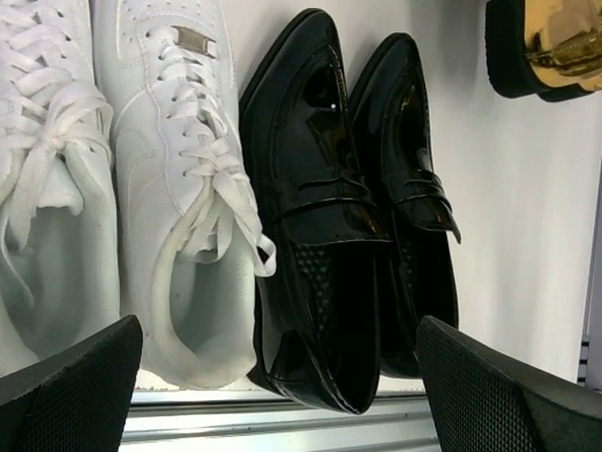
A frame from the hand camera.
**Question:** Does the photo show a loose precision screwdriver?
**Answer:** no

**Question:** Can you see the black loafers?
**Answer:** yes

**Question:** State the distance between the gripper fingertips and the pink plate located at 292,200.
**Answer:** I can't answer that: there isn't a pink plate in the photo.

